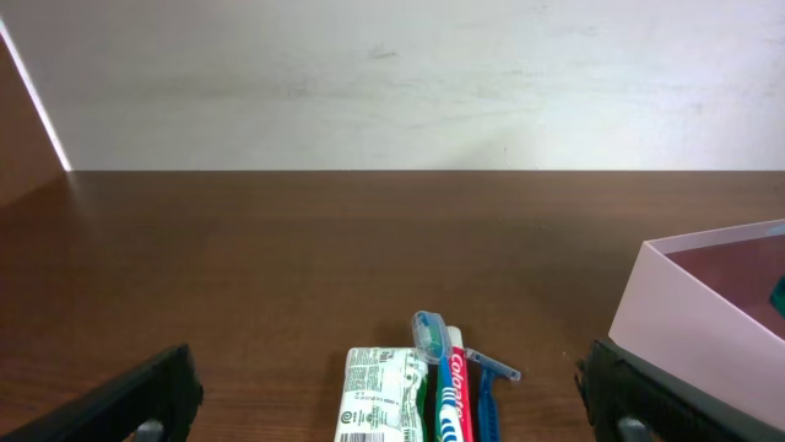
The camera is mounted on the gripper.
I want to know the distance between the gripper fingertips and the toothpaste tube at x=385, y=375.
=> ~17.8 cm
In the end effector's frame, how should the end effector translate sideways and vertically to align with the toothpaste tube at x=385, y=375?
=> left by 0.5 cm; down by 13.2 cm
